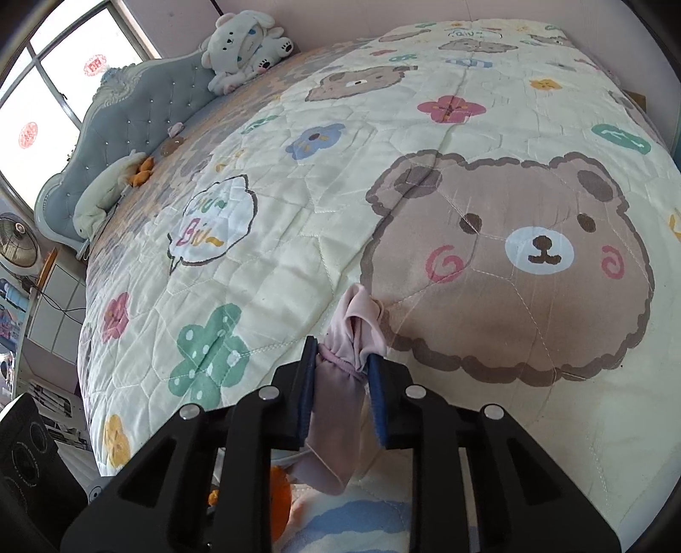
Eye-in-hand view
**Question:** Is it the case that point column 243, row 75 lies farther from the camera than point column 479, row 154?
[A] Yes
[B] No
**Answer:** A

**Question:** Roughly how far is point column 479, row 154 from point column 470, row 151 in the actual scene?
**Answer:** 9 millimetres.

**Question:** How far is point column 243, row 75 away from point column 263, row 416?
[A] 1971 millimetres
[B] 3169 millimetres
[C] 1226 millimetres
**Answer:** A

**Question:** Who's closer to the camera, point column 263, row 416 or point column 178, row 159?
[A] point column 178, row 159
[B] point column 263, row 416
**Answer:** B

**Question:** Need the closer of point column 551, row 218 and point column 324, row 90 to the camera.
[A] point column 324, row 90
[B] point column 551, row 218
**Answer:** B

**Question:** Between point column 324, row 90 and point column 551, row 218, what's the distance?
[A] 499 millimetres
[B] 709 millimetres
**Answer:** A

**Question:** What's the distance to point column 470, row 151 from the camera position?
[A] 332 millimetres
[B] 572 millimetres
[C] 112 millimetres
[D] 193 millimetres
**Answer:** D

